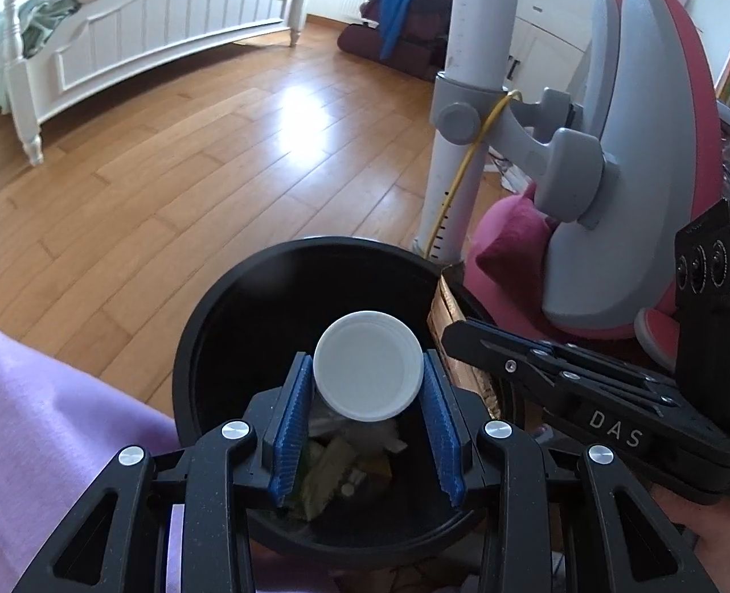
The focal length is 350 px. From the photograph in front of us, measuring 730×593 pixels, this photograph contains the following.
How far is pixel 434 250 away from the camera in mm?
547

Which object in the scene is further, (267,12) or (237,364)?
(267,12)

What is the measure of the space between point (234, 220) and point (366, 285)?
0.677 meters

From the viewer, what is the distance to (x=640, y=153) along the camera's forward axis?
0.737ft

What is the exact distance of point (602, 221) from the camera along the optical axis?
292 mm

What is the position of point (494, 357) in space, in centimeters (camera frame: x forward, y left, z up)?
(14.3, -5.6, -2.6)

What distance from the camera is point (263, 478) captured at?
68 millimetres

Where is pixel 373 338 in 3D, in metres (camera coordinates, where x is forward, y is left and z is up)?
(0.111, -0.003, -0.013)

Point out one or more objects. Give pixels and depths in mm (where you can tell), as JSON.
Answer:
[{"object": "wrapper", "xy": [442, 313]}, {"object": "white bed", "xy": [131, 26], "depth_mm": 866}, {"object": "black round trash bin", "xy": [222, 311], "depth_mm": 259}, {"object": "bare wooden floor", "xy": [188, 174], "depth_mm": 958}, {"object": "white pole", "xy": [473, 71], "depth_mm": 335}, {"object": "white round plastic cap", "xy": [368, 365], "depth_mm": 108}]

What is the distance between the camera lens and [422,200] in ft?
3.765

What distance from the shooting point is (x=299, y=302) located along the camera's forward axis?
1.123ft

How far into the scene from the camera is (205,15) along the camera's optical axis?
117.2 cm

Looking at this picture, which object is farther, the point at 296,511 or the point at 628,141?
the point at 296,511

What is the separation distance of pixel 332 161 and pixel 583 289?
1.015 meters

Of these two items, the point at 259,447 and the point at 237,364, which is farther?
the point at 237,364

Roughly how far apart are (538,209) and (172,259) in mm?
789

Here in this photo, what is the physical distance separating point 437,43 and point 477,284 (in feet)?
7.259

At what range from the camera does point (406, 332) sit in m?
0.114
